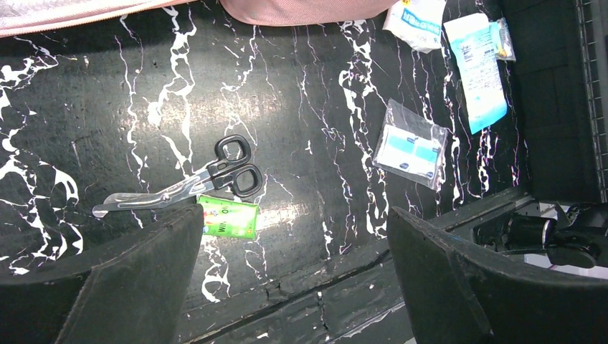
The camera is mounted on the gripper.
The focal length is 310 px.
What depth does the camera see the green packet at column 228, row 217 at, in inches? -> The camera is 11.1in from the green packet at column 228, row 217.
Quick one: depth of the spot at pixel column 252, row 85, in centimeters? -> Approximately 31.6cm.
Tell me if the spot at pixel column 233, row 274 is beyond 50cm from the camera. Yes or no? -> no
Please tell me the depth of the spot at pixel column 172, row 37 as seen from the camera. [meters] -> 0.279m from the camera.
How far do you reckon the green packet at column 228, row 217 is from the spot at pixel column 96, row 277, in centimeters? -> The distance is about 21.3cm.
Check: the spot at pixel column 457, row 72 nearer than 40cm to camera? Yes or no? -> no
